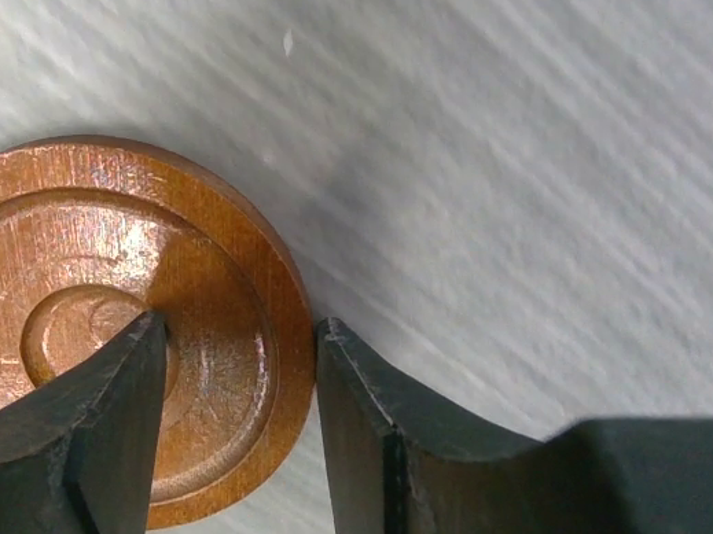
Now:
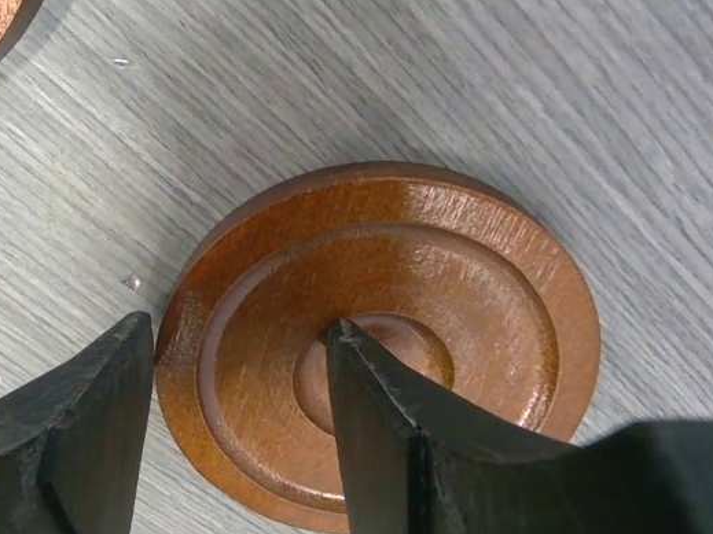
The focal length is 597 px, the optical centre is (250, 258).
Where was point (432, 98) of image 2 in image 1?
[566, 167]
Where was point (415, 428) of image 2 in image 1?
on the gripper
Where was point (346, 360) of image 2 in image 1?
on the gripper
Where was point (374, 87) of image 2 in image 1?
[510, 161]
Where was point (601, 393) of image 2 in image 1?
out of view
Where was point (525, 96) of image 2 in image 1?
[658, 158]
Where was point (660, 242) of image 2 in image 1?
out of view
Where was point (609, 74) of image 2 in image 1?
out of view
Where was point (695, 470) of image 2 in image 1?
on the gripper
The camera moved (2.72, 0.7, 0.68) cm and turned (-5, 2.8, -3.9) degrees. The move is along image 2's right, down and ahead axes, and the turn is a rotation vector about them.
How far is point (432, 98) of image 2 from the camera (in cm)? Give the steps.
Same point in image 1: (566, 167)
Lens distortion: small
With the camera's turn undone = (566, 167) rotated by (5, -2.8, 3.9) degrees = (541, 137)
Disparity in x = 541 - 432 = 109 px
Pixels from centre = 541 - 250 = 291 px
Depth = (focal length * move right - pixels from centre * move ahead) / disparity = (597 * 2.72 - 291 * 0.68) / 109 = (1623.84 - 197.88) / 109 = 1425.96 / 109 = 13.1 cm
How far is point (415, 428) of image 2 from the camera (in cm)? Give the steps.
Same point in image 1: it moves with the camera, so can't triangulate
Depth by eye ≈ 7.9 cm
